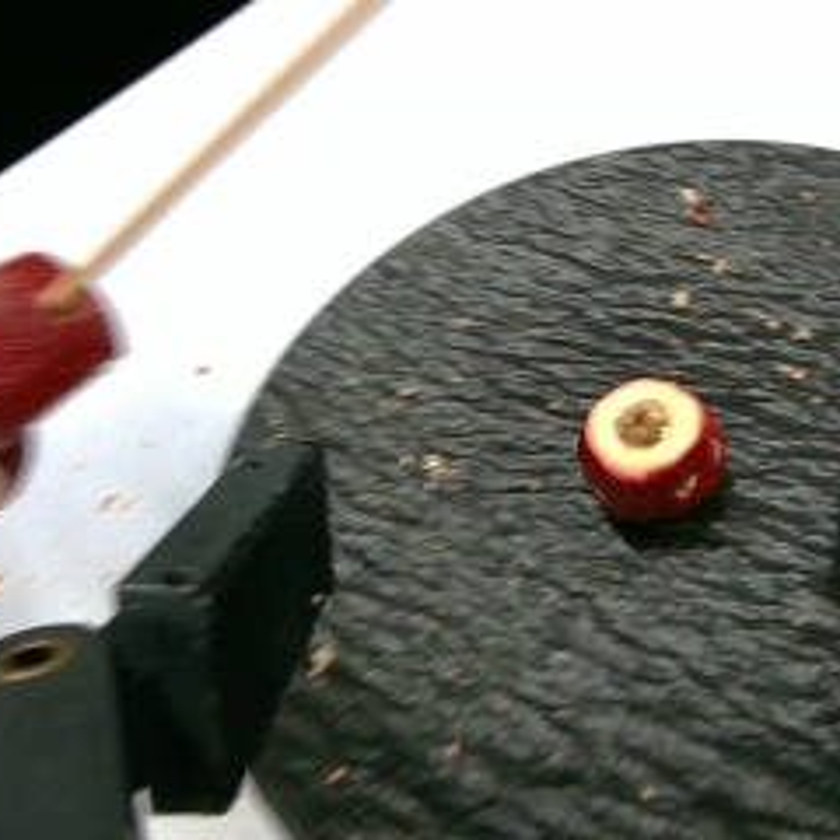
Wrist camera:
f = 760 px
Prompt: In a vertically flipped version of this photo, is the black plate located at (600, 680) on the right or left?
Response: right

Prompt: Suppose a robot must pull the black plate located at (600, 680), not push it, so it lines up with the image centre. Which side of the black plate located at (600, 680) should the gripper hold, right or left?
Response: left

